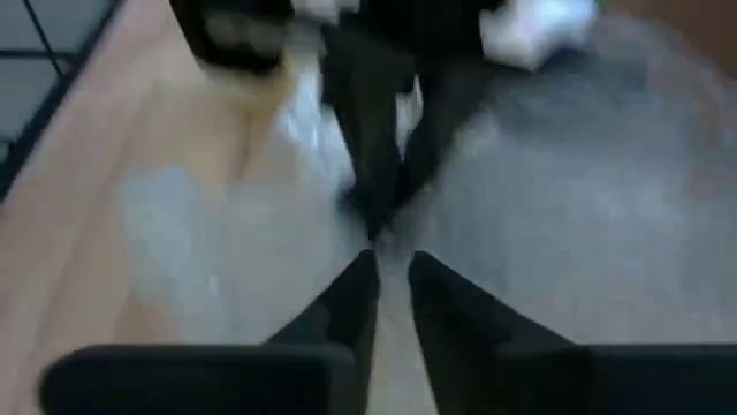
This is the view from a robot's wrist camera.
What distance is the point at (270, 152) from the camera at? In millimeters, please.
That's 291 mm.
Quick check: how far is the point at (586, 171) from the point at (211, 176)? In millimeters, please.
I get 281 mm.
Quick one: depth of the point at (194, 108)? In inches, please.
Estimated at 12.2 in.
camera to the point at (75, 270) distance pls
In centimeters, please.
It's 22.6 cm away.
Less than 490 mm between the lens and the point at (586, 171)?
Yes.
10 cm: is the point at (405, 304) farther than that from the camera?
Yes.
